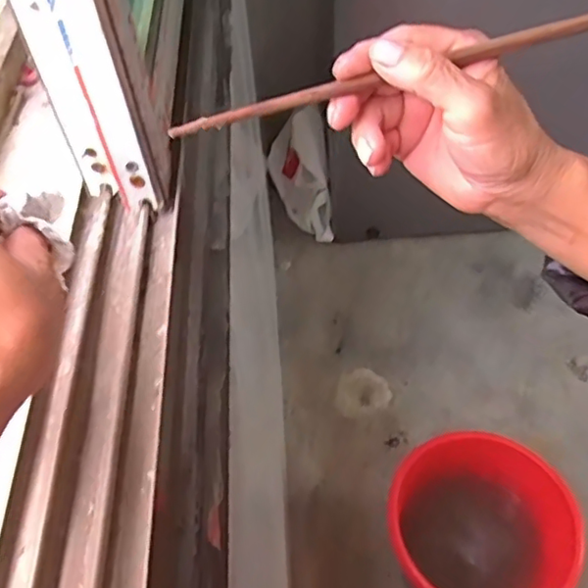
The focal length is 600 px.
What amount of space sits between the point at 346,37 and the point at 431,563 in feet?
3.261

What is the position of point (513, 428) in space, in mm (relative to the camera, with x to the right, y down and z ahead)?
(486, 299, 1334)

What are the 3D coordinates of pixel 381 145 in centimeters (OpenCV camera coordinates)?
(4.2, -7.1, 29.0)

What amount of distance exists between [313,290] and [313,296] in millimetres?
19

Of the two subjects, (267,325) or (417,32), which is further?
(267,325)

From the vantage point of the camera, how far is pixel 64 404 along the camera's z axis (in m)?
0.306

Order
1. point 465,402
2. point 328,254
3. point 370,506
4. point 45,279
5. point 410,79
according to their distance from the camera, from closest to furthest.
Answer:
1. point 45,279
2. point 410,79
3. point 370,506
4. point 465,402
5. point 328,254

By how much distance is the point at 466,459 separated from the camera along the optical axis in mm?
1065

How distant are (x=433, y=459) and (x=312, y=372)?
0.417 m

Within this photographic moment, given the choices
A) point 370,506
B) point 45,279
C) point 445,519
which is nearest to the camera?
point 45,279

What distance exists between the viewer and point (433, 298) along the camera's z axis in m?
1.447

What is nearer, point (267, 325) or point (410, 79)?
point (410, 79)

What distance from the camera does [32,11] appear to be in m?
0.293

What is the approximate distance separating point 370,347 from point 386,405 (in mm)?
154

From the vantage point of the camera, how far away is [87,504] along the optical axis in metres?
0.271

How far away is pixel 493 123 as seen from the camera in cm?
27.6

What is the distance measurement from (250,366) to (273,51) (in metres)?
1.376

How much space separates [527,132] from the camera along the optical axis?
29.4 centimetres

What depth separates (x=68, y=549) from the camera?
262 millimetres

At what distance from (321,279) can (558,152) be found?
126.5 cm

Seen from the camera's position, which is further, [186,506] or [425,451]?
[425,451]

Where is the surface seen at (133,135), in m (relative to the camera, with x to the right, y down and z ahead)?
(-0.085, -0.084, 0.323)

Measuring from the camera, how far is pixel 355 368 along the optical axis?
4.674 feet
